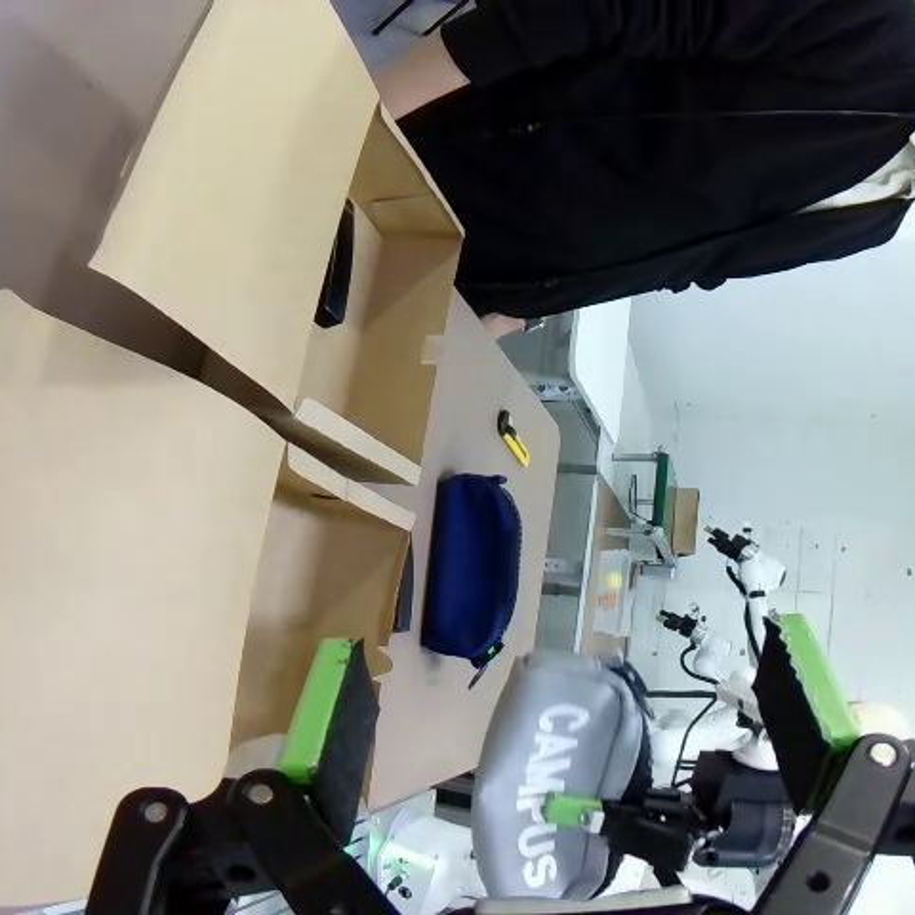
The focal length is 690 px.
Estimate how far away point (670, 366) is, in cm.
377.6
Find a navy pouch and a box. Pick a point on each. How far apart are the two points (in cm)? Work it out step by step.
Navy pouch: at (479, 532), depth ≈ 82.5 cm
Box: at (136, 553), depth ≈ 27.7 cm
Offset in the image plane ≈ 12.3 cm
Depth offset = 82.5 - 27.7 = 54.8 cm
Distance = √(offset in the image plane² + depth offset²) = √(12.3² + 54.8²) = 56.2 cm
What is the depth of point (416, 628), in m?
0.757
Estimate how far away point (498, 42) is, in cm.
55.2
